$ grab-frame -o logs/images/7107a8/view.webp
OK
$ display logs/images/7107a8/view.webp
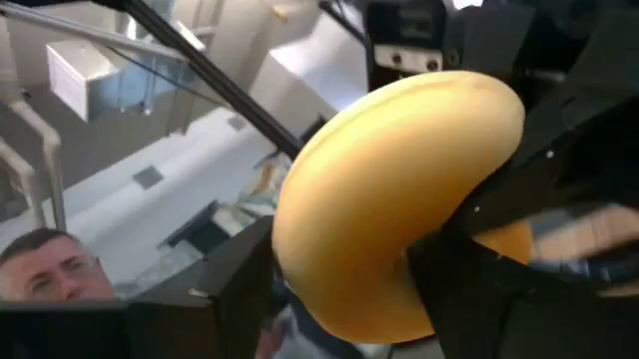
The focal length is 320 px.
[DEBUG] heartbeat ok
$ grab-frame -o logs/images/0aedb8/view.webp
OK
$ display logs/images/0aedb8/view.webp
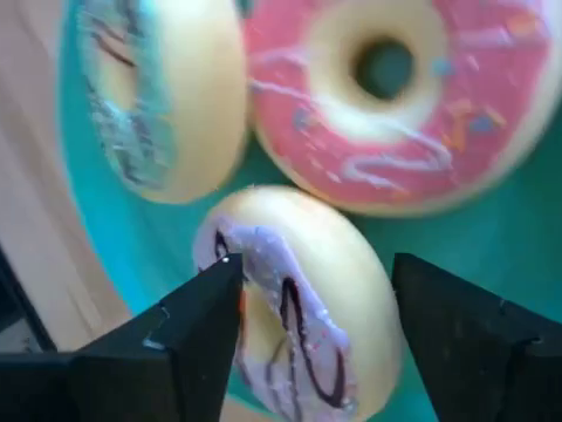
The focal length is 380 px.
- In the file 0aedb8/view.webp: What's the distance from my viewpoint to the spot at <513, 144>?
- ~8.5 centimeters
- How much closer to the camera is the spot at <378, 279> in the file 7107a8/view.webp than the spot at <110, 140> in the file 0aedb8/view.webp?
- 3.4 centimeters
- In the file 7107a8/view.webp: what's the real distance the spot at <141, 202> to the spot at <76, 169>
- ~67.8 centimeters
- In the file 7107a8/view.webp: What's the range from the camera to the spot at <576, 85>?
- ~8.3 centimeters
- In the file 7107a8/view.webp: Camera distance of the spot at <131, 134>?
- ~349.8 centimeters
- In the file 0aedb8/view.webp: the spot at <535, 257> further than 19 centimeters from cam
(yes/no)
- No
